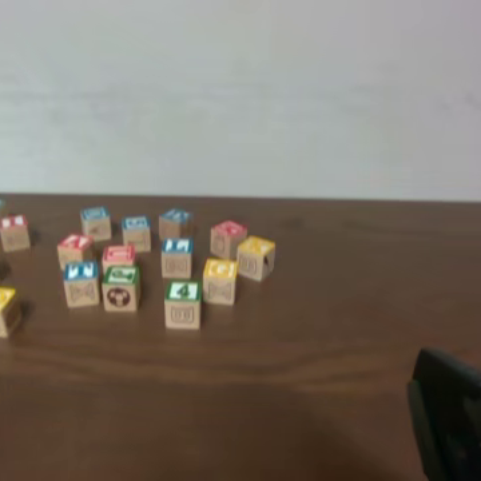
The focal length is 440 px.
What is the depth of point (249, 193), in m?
0.63
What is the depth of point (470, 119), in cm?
56.0
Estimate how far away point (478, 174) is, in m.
0.59
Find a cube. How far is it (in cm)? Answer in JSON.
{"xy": [183, 291], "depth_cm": 37.6}
